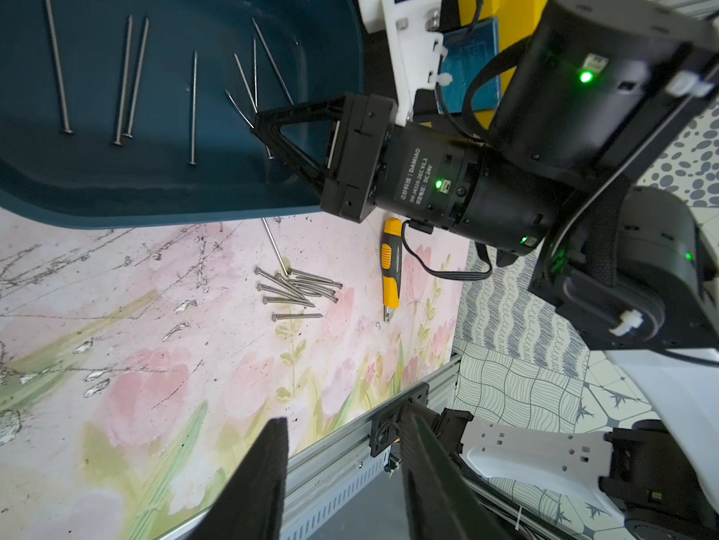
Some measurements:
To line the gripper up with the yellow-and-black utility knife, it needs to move 6.6 cm right.
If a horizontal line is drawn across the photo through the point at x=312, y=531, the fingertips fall above it.
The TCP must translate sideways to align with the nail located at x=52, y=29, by 15.7 cm left.
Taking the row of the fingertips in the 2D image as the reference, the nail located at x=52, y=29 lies above it.
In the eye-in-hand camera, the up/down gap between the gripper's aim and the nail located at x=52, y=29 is 12.0 cm up.
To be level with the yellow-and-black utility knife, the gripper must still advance 33.3 cm.
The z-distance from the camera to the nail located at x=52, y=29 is 16.2 cm.
